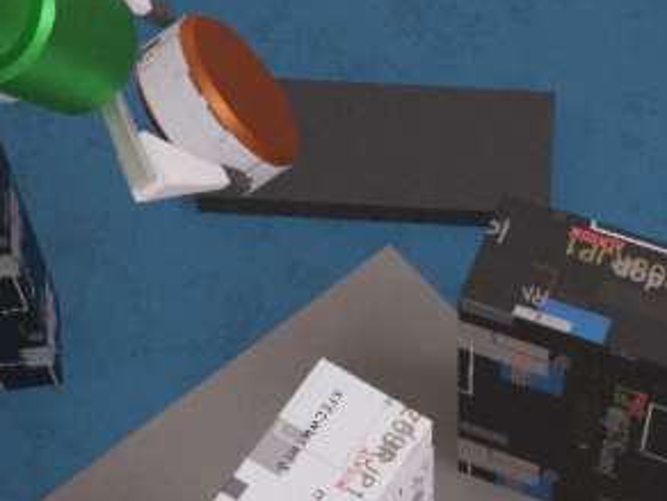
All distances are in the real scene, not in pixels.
Prompt: What's the length of the vector from pixel [275, 287] to pixel [193, 229]?
Response: The vector from pixel [275, 287] to pixel [193, 229] has a length of 6.9cm.

Prompt: Give me the range from the camera to pixel [193, 229].
Response: From where the picture was taken, pixel [193, 229] is about 121.2cm away.

Prompt: Is pixel [316, 213] more distant from the camera than 200cm?
Response: No.

